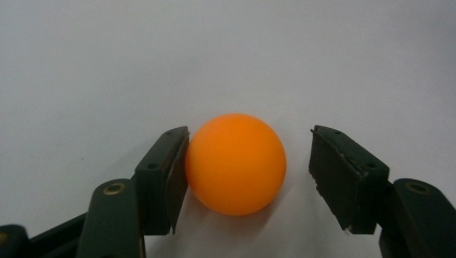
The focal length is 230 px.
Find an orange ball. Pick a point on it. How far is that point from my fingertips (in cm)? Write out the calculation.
Where the fingertips would meet: at (248, 144), depth ~ 11.4 cm
Orange ball: at (234, 163), depth ~ 7.9 cm
Ahead = object depth - fingertip depth = 7.9 - 11.4 = -3.5 cm
Right of the fingertips ~ -0.7 cm
Down from the fingertips ~ 0.4 cm
Distance = sqrt(ahead**2 + right**2 + down**2) = sqrt((-3.5)**2 + (-0.7)**2 + 0.4**2) = 3.6 cm
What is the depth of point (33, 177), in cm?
10.3
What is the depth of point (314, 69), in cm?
15.6
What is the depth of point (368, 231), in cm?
7.0
